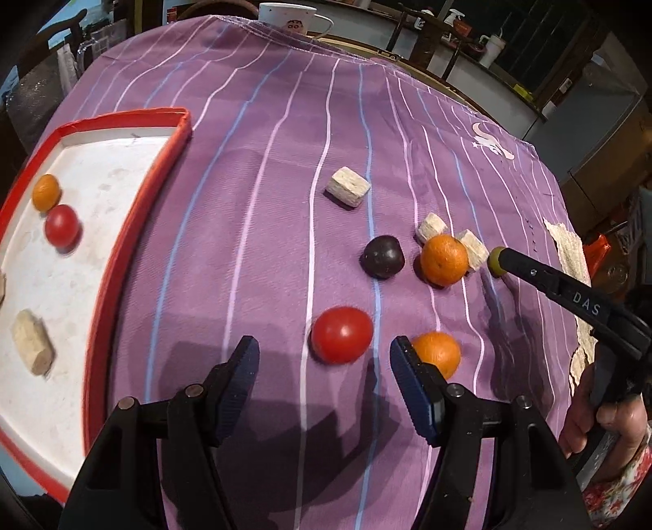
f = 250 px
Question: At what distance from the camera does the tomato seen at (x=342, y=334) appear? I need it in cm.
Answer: 11.7 cm.

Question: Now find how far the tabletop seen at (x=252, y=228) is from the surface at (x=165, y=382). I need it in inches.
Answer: 4.2 in.

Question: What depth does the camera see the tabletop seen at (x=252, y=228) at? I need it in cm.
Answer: 15.5 cm.

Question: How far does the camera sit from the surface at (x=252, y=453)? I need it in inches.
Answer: 4.0 in.

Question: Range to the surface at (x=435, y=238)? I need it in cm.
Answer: 16.0 cm.

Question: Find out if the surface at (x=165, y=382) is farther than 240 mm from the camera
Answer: Nope.

